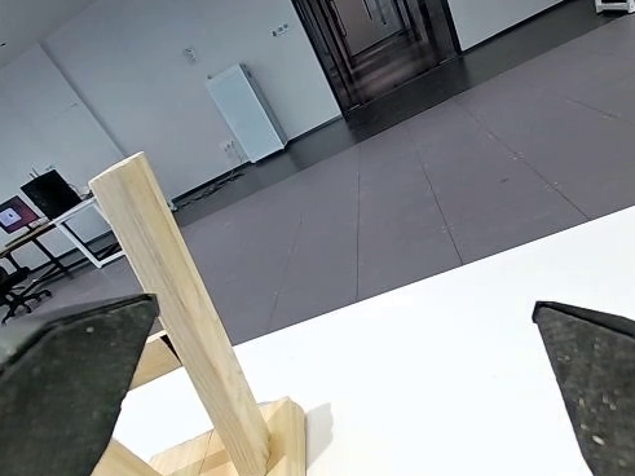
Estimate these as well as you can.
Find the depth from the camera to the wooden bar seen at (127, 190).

roughly 20 cm

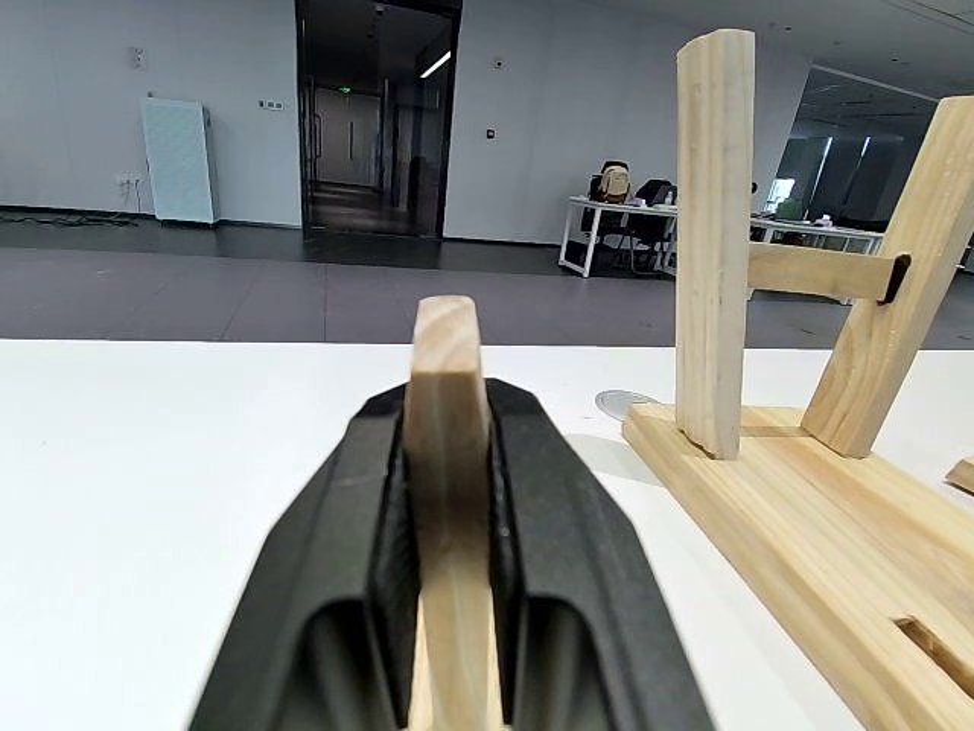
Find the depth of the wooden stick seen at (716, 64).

roughly 21 cm

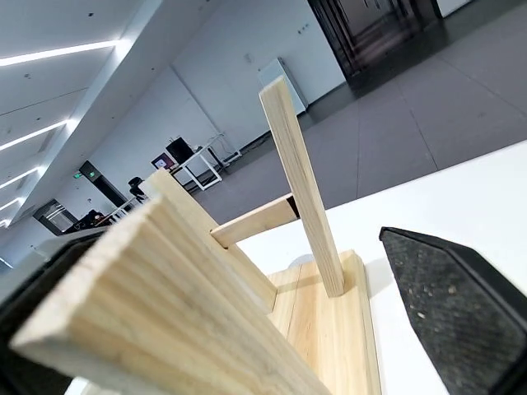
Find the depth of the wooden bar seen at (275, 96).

roughly 18 cm

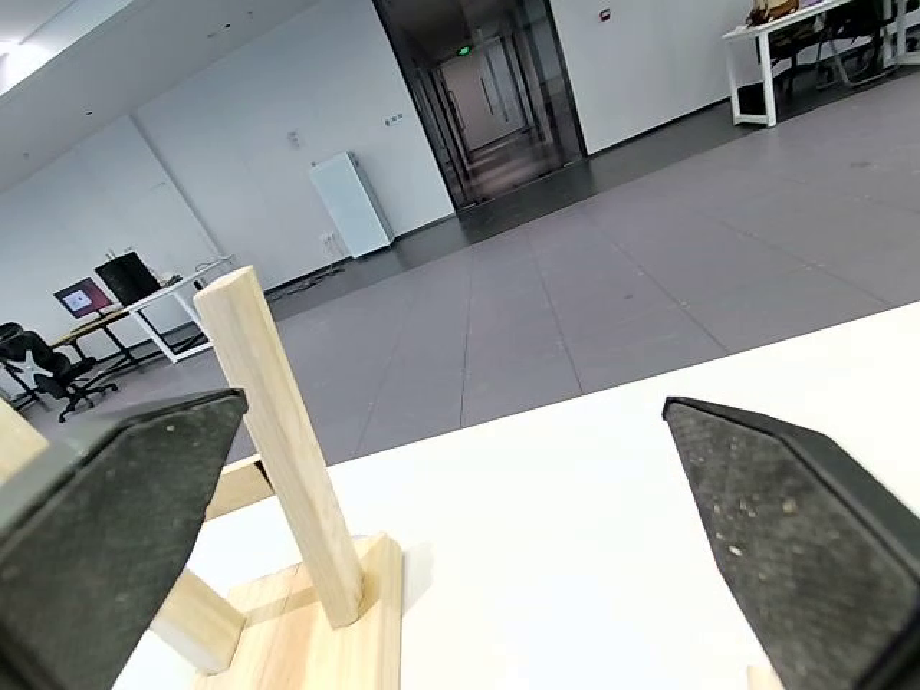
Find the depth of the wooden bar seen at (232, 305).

roughly 21 cm

